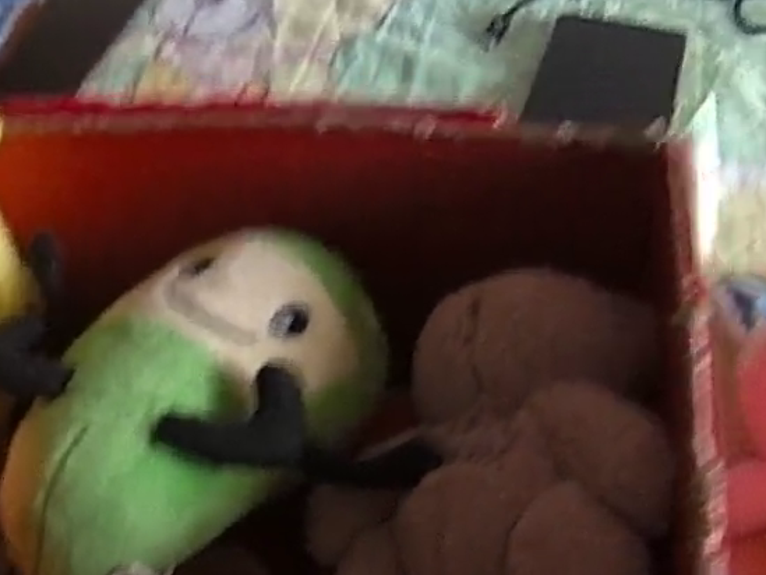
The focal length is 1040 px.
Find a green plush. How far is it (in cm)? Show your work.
Pixel: (183, 409)
Edges: (96, 321), (256, 507)
Apparent span = sqrt((256 - 96)^2 + (507 - 321)^2) = 245 px
True span ≈ 6.3 cm
Depth = focal length * true span / apparent span = 1040 * 6.3 / 245 = 26.7 cm
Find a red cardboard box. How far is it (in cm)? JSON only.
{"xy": [431, 203], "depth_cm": 30.5}
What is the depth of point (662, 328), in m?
0.269
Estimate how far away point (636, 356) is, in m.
0.267
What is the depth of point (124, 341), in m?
0.256
